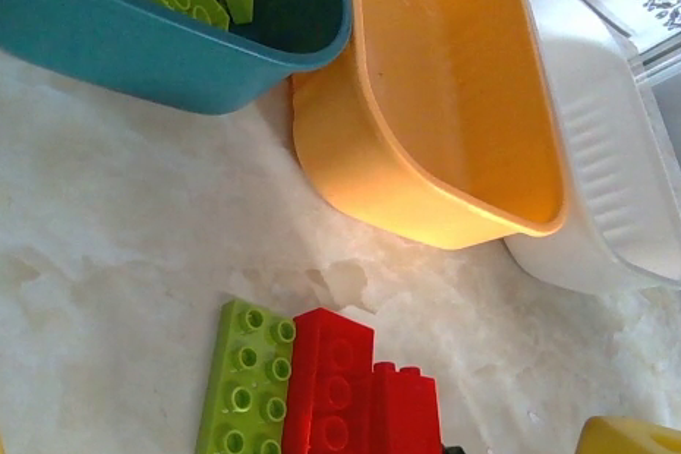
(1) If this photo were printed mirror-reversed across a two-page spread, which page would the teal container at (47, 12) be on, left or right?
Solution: right
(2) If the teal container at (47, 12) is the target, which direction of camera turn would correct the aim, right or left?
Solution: left
